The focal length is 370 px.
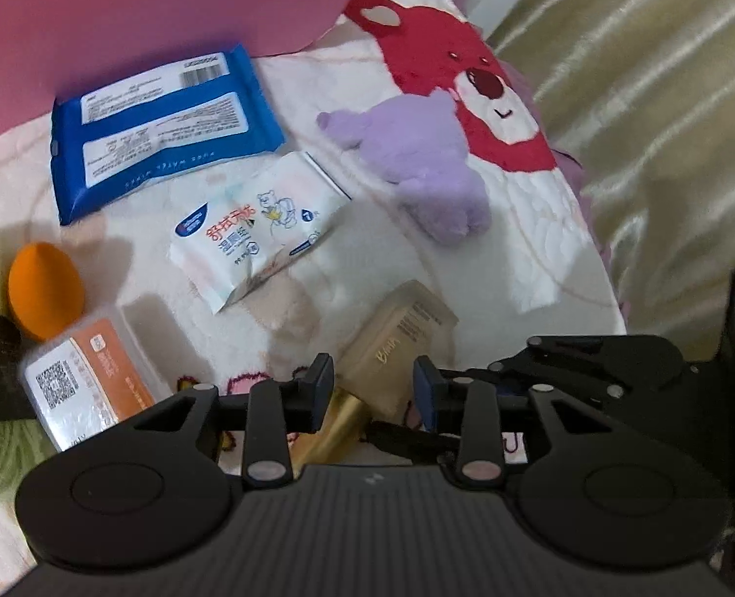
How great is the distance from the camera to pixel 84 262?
13.9 cm

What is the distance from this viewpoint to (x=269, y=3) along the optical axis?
154 mm

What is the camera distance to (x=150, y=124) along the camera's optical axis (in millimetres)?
152

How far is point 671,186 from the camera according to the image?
1.393ft

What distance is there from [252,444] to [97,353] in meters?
0.092

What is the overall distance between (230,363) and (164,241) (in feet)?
0.223

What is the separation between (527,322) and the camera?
0.243 meters

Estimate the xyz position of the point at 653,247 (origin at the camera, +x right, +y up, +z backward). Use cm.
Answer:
(47.9, 7.9, -47.3)

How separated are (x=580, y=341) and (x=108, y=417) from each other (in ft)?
0.718

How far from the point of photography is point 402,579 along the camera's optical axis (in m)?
0.039

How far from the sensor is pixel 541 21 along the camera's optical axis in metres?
0.428

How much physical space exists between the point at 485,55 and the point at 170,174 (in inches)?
12.76

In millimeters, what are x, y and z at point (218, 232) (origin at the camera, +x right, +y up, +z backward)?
(-65, 29, -150)

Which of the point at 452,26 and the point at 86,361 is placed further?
the point at 452,26

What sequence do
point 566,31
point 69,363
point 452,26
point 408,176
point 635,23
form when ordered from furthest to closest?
point 566,31 > point 635,23 > point 452,26 > point 408,176 > point 69,363

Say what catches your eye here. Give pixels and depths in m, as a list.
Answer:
- curtain (662, 100): 0.374 m
- blanket (524, 252): 0.258 m

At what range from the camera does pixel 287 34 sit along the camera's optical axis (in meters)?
0.190

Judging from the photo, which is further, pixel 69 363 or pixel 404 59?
pixel 404 59
